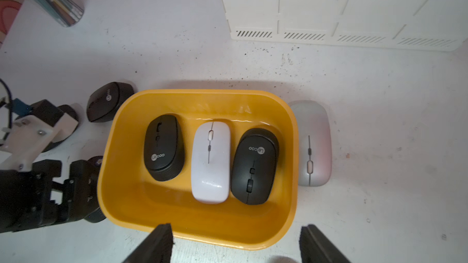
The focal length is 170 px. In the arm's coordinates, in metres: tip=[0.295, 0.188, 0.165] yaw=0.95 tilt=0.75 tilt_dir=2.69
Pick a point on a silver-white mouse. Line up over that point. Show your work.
Silver-white mouse: at (310, 113)
Going straight down, the gripper lands at: (257, 207)
Offset right in the picture ~ 0.079 m
Offset up in the picture ~ 0.122 m
Picture right, in the arm's axes = (cos(yaw), sin(yaw)) = (cos(0.95), sin(0.95)) = (0.582, 0.813)
Picture up, in the arm's axes = (-sin(yaw), cos(yaw)) = (-0.813, 0.582)
Move = offset right * picture right + offset up * picture up = 0.079 * (0.582, 0.813) + 0.122 * (-0.813, 0.582) = (-0.053, 0.135) m
Goal = tip + move = (0.295, 0.188) + (-0.053, 0.135) = (0.242, 0.323) m
Distance to move = sqrt((-0.053)**2 + 0.135**2) = 0.145 m
Lined up before the move (within 0.02 m)? 0.145 >= 0.02, so no
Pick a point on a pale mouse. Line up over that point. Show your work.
Pale mouse: at (210, 158)
Going straight down, the gripper lands at: (257, 207)
Offset right in the picture ~ -0.062 m
Offset up in the picture ~ 0.061 m
Picture right, in the arm's axes = (cos(yaw), sin(yaw)) = (cos(0.95), sin(0.95)) = (0.582, 0.813)
Picture up, in the arm's axes = (-sin(yaw), cos(yaw)) = (-0.813, 0.582)
Move = offset right * picture right + offset up * picture up = -0.062 * (0.582, 0.813) + 0.061 * (-0.813, 0.582) = (-0.086, -0.015) m
Goal = tip + move = (0.295, 0.188) + (-0.086, -0.015) = (0.209, 0.173) m
Distance to move = sqrt((-0.086)**2 + (-0.015)**2) = 0.087 m
Lined up before the move (within 0.02 m)? 0.087 >= 0.02, so no
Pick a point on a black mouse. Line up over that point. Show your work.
Black mouse: at (257, 152)
Going straight down, the gripper lands at: (257, 207)
Offset right in the picture ~ 0.003 m
Offset up in the picture ~ 0.068 m
Picture right, in the arm's axes = (cos(yaw), sin(yaw)) = (cos(0.95), sin(0.95)) = (0.582, 0.813)
Picture up, in the arm's axes = (-sin(yaw), cos(yaw)) = (-0.813, 0.582)
Move = offset right * picture right + offset up * picture up = 0.003 * (0.582, 0.813) + 0.068 * (-0.813, 0.582) = (-0.054, 0.042) m
Goal = tip + move = (0.295, 0.188) + (-0.054, 0.042) = (0.241, 0.230) m
Distance to move = sqrt((-0.054)**2 + 0.042**2) = 0.068 m
Lined up before the move (within 0.02 m)? 0.068 >= 0.02, so no
